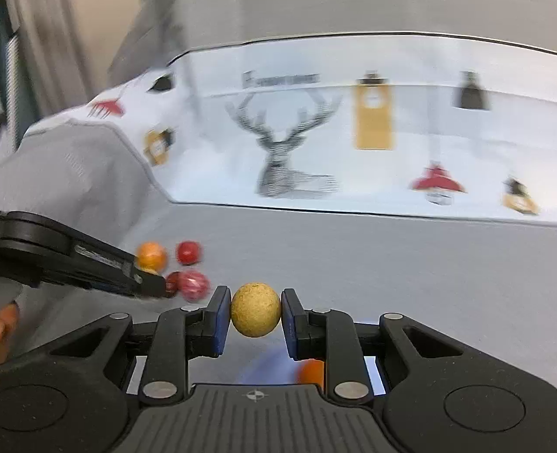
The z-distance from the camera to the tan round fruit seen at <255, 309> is 12.7 centimetres.
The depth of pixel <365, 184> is 46.8 centimetres.
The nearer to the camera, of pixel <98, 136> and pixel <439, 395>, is pixel <439, 395>.
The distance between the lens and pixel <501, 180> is 41.1 centimetres.
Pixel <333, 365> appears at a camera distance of 6.7 centimetres.
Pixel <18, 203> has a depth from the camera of 27.9 centimetres.
